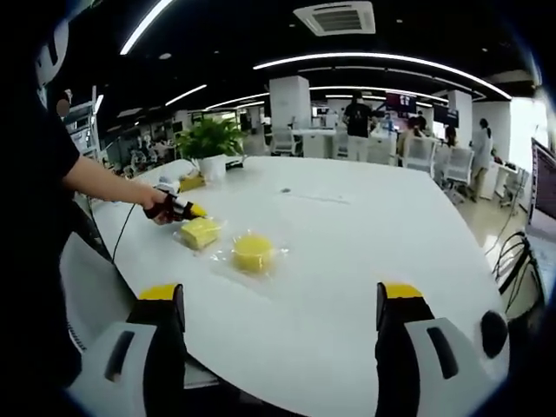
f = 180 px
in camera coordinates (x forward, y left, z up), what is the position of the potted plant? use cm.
(81.5, 32.2, 32.2)
